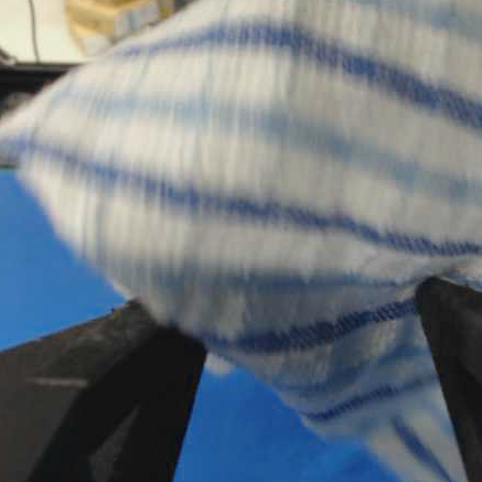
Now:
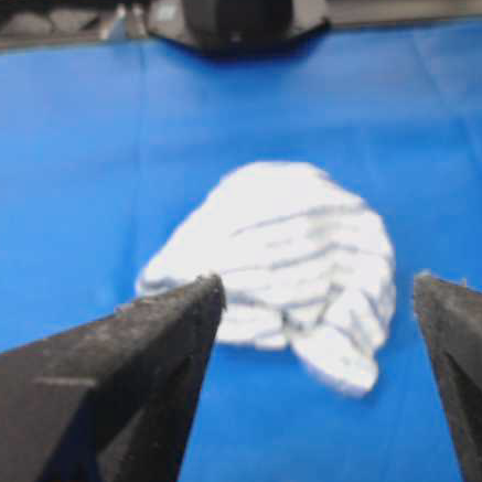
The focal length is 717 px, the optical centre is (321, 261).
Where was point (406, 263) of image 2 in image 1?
out of view
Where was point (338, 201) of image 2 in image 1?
out of view
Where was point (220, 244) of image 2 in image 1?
out of view
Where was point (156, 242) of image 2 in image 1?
out of view
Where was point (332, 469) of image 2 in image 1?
out of view
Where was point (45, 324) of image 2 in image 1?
out of view
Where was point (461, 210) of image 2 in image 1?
out of view
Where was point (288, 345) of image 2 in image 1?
out of view
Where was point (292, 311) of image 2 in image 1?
out of view
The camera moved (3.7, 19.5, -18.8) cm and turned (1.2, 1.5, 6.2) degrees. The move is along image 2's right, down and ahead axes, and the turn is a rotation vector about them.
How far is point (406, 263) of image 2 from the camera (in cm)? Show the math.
Same point in image 1: out of view, so can't triangulate
Depth: about 49.9 cm
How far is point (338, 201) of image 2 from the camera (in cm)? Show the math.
Same point in image 1: out of view, so can't triangulate
Depth: about 43.2 cm
